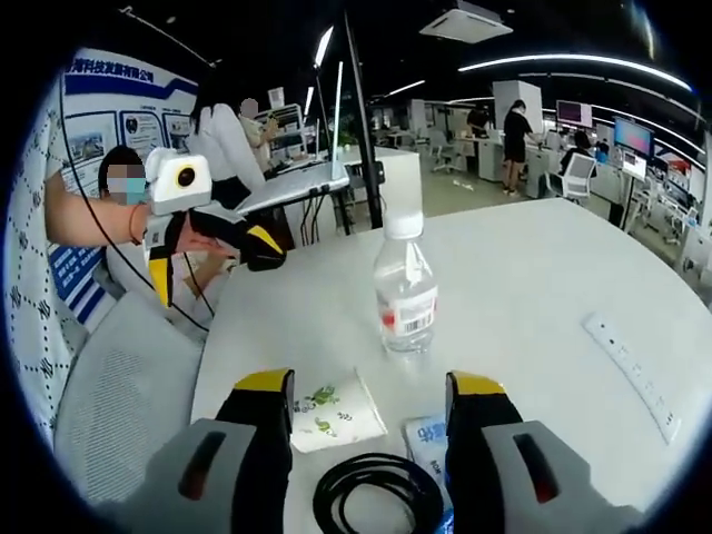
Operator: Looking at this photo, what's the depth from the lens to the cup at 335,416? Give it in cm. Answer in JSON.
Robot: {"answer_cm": 16.1}
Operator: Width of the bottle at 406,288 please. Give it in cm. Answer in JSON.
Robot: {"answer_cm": 5.3}
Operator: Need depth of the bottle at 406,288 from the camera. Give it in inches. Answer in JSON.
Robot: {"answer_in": 7.6}
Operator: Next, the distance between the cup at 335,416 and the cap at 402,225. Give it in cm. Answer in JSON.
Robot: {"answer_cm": 15.9}
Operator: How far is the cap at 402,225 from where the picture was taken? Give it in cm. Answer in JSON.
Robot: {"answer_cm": 17.2}
